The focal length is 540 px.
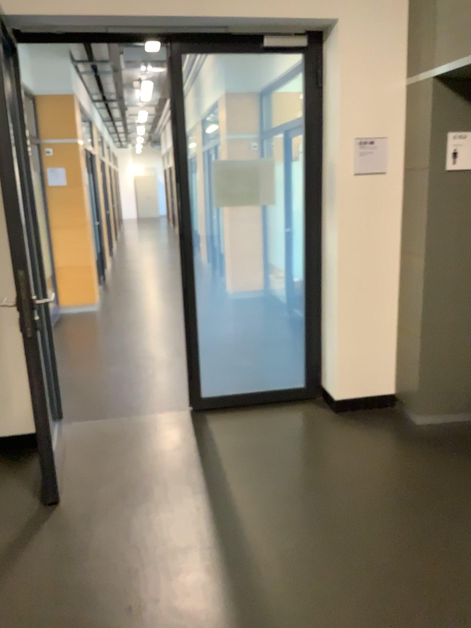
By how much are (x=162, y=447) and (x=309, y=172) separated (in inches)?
78.4

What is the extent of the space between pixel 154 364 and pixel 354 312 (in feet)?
6.38

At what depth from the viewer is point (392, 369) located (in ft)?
12.1

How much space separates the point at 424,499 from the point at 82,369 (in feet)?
9.83

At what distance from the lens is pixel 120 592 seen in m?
2.15

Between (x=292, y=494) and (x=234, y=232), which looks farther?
(x=234, y=232)

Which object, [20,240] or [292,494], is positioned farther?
[292,494]

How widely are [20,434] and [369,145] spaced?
2.81 meters

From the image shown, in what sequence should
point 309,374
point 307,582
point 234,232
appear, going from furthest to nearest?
1. point 309,374
2. point 234,232
3. point 307,582

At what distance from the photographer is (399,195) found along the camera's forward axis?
3.40m

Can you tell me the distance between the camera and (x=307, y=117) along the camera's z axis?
3.44 meters

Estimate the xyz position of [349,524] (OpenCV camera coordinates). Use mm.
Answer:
(530, 977, 2506)

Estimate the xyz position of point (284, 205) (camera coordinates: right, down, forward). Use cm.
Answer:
(33, -73, 360)

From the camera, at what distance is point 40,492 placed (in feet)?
8.99

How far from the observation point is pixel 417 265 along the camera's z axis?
3.32 metres

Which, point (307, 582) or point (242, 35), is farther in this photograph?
point (242, 35)

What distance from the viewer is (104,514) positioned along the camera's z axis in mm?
2643

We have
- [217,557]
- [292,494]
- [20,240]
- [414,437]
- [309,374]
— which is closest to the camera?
[217,557]

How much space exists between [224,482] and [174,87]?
239 cm

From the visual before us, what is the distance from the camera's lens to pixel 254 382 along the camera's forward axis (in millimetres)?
3856

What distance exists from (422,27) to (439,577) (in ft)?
9.29

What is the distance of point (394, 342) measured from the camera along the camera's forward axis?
3636mm

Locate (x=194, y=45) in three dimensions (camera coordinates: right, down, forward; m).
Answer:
(-0.25, -1.63, 3.25)
